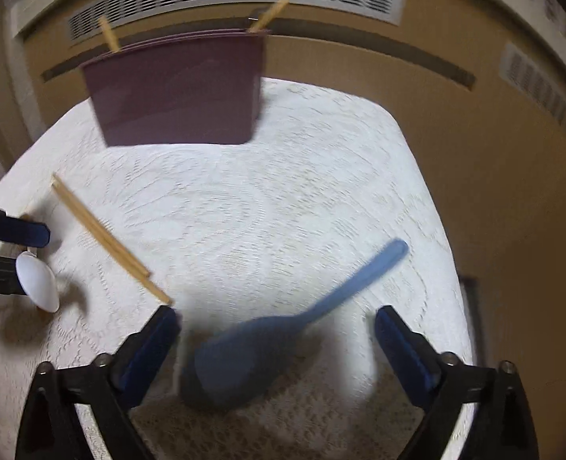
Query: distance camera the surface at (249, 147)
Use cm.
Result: 20.9
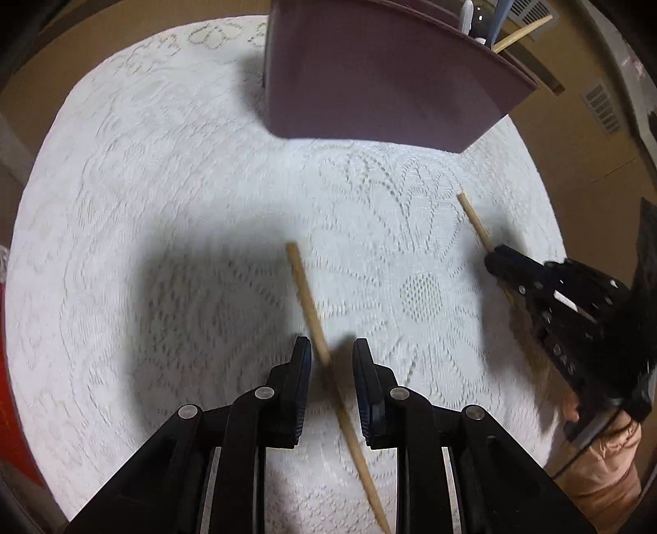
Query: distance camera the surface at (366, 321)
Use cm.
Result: 13.6
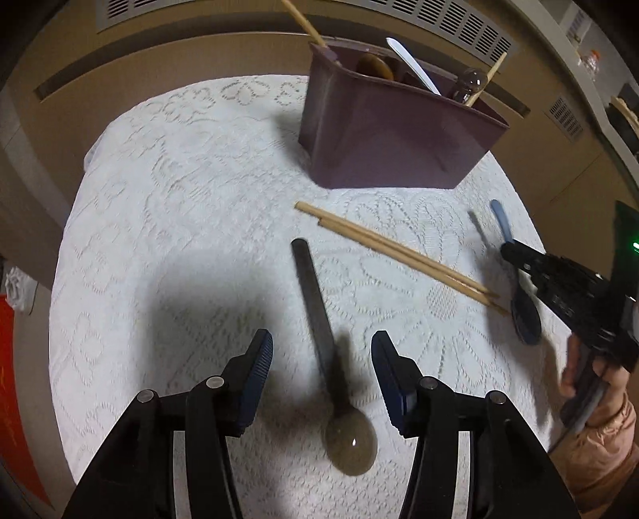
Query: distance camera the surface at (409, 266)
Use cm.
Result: 18.6
